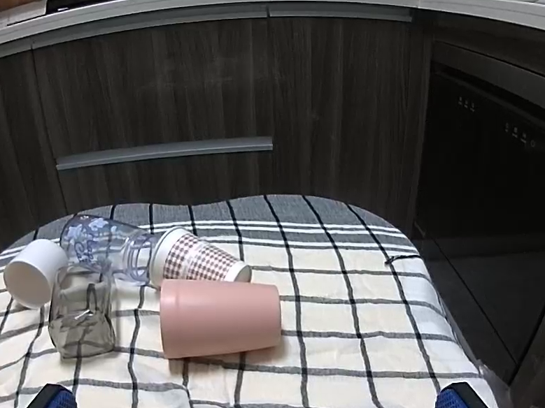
If a card slides sideways across the lens and the paper cup at pixel (x=29, y=274) is still visible after the pink cup at pixel (x=204, y=318) is hidden, which side did the card come from, right or left?
Answer:
Right
If I tell you to grab whichever is farther left in the image, which do you take, the pink cup at pixel (x=204, y=318) or the paper cup at pixel (x=29, y=274)?
Answer:
The paper cup
